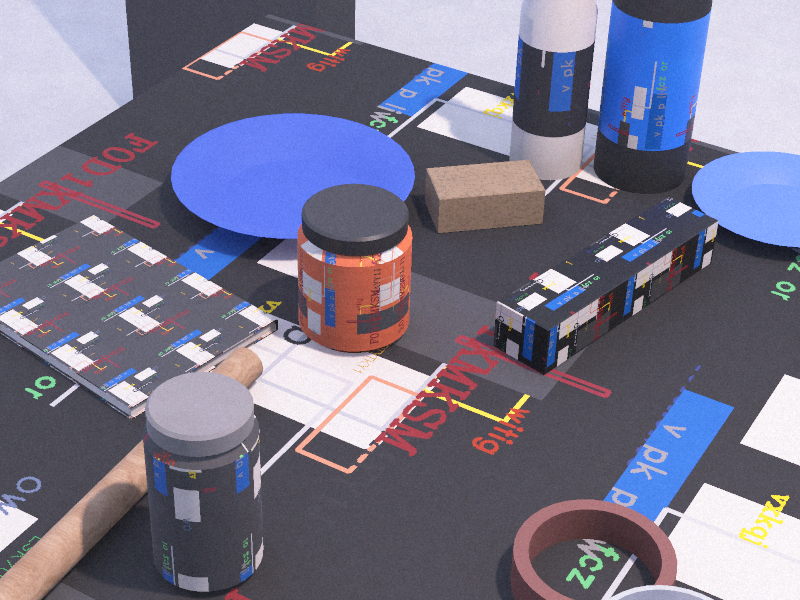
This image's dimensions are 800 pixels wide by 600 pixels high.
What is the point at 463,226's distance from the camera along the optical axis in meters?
1.207

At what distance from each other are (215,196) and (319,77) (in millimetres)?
231

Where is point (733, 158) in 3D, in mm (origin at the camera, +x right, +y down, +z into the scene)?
(273, -116, 1282)

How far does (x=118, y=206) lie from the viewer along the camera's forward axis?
1227 mm

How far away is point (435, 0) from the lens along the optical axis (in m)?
3.388

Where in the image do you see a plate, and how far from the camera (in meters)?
[282, 169], 1.271 meters

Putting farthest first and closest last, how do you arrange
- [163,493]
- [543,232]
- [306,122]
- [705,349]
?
[306,122] → [543,232] → [705,349] → [163,493]

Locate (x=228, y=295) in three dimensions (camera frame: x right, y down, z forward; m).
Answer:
(-0.122, -0.003, 1.115)

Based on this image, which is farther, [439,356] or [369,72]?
[369,72]

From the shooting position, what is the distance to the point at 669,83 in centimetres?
120.5

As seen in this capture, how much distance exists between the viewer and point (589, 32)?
1211mm

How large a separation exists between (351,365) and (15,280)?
25.6 cm

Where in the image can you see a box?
(484, 196)

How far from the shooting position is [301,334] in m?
1.097

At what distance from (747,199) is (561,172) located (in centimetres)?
15.0

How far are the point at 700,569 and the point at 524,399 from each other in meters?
0.181

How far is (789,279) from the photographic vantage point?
1.168 m

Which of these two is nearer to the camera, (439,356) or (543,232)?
(439,356)

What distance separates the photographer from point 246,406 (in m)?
0.846
